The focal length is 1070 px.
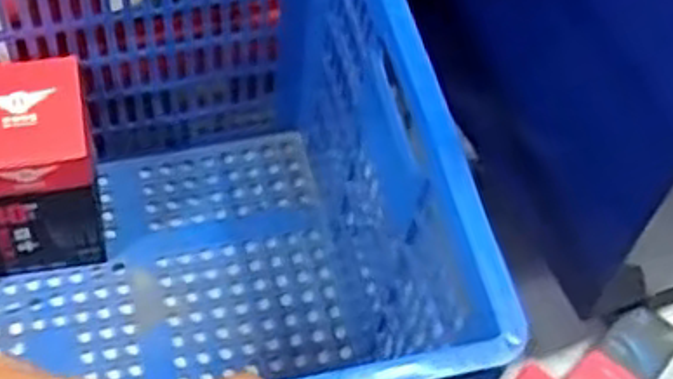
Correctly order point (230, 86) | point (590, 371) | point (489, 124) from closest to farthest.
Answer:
point (590, 371) < point (230, 86) < point (489, 124)

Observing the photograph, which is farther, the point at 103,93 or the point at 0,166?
the point at 103,93

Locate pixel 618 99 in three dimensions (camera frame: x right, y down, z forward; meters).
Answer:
(0.299, -0.097, 1.192)

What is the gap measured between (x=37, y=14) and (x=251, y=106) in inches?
12.86

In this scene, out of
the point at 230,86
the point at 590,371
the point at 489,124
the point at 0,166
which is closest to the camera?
the point at 0,166

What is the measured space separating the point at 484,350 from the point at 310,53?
488 mm

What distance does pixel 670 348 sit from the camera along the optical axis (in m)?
1.121

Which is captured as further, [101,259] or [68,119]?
[101,259]

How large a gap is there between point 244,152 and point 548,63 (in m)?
0.361

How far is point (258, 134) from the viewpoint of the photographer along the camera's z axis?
1.260m

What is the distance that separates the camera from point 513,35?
127.5 cm

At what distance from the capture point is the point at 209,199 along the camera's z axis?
3.987 feet

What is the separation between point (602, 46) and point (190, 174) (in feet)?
1.560

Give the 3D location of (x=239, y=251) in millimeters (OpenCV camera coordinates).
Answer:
(-107, 68, 1179)

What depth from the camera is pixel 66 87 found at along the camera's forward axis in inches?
39.45

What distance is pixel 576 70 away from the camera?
1.231 m

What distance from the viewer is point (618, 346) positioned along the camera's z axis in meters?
1.102

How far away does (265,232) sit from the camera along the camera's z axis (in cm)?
119.9

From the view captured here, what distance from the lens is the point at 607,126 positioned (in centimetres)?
120.1

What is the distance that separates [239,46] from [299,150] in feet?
0.619

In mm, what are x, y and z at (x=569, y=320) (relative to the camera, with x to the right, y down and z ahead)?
(239, 136, 1157)

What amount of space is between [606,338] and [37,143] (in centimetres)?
58.9

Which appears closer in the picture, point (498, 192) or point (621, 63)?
point (621, 63)
